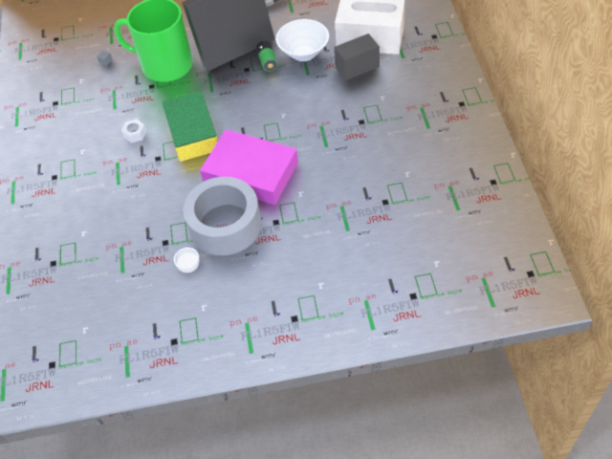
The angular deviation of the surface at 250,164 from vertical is 90°.
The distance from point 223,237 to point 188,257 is 2.7 in.
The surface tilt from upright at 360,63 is 0°.
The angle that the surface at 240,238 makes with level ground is 90°.
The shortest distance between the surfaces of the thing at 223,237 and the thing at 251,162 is 0.2 in.
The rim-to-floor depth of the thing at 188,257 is 0.4 in.
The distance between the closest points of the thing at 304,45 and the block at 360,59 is 0.8 in.
